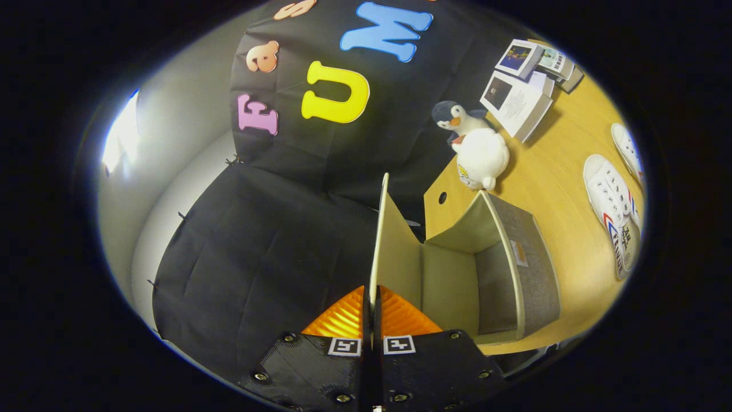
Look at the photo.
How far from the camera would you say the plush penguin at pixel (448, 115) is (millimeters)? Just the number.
426
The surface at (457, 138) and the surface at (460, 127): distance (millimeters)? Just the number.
42
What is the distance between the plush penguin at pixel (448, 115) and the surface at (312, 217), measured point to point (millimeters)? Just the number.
816
